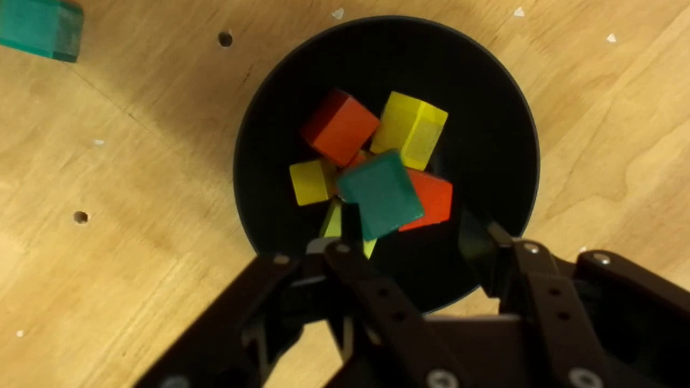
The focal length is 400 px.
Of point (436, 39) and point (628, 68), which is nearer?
point (436, 39)

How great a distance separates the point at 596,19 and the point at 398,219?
20.2 cm

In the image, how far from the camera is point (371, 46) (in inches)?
9.12

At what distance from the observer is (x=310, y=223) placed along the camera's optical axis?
27.8 centimetres

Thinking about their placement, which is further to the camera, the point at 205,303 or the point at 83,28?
the point at 205,303

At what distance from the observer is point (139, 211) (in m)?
0.28

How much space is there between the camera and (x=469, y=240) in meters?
0.16

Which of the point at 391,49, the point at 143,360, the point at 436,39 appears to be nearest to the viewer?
the point at 436,39

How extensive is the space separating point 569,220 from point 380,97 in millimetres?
175

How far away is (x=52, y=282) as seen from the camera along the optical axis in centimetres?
28.5

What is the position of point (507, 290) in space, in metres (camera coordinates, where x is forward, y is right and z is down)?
(0.128, 0.052, 0.030)

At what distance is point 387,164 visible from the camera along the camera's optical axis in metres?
0.22

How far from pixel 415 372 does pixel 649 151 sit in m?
0.32

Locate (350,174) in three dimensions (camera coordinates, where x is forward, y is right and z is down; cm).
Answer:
(22.4, 0.2, -1.3)

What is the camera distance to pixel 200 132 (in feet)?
0.89

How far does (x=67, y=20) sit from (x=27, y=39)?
2.4 centimetres

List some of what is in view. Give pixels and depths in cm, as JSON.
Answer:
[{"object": "red block", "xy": [435, 199], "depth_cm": 24.6}]

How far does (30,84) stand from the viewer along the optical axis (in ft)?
0.84
